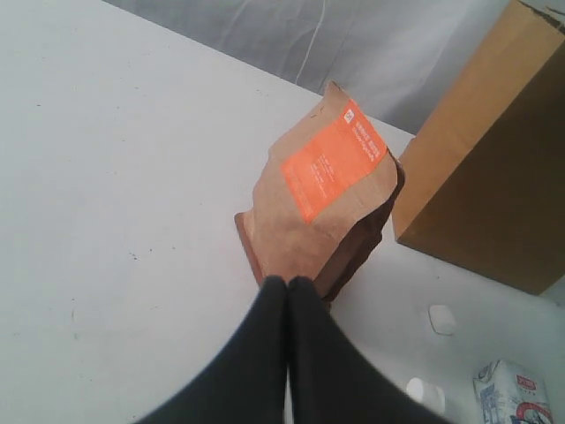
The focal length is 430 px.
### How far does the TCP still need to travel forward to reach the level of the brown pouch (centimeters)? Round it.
Still 22 cm.

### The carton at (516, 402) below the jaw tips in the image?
Yes.

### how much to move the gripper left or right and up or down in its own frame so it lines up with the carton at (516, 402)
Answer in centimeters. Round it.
Shift 20 cm right and 22 cm down.

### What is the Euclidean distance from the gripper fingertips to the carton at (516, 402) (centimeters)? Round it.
It measures 35 cm.

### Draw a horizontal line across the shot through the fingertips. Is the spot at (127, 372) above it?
No.

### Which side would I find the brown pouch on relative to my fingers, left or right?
Right, that's it.

